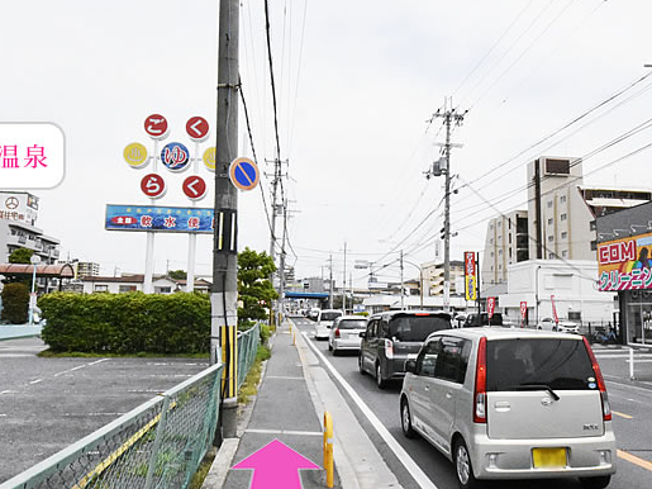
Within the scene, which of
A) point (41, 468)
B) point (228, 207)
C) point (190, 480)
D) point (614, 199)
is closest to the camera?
point (41, 468)

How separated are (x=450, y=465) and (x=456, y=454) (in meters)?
0.98

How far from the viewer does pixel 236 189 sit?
824 centimetres

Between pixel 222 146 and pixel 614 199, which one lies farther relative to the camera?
pixel 614 199

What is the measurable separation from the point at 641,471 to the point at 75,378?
13202mm

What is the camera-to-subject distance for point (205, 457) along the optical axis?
22.6 feet

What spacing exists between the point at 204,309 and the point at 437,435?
49.3ft

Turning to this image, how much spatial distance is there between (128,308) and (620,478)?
1789 cm

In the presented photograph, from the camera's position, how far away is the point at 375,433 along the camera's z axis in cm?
863

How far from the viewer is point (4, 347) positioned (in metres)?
24.0

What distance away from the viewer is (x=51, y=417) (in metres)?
9.73

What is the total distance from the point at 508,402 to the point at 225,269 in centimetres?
437

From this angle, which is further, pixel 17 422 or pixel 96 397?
pixel 96 397

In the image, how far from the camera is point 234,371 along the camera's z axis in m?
7.97

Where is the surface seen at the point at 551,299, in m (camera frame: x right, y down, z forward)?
(17.04, 4.17, 40.70)

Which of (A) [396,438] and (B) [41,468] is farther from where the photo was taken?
(A) [396,438]

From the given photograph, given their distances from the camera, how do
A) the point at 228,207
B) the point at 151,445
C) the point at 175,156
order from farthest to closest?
the point at 175,156 → the point at 228,207 → the point at 151,445

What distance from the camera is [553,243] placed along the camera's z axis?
71.4 metres

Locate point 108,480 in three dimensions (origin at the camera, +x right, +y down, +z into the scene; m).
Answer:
(-1.28, 1.39, 3.24)

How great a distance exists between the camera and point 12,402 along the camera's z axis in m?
11.1

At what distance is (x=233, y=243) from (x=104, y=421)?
412 centimetres

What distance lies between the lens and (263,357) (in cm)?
1991

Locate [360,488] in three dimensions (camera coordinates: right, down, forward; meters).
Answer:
(0.38, 2.69, 6.01)
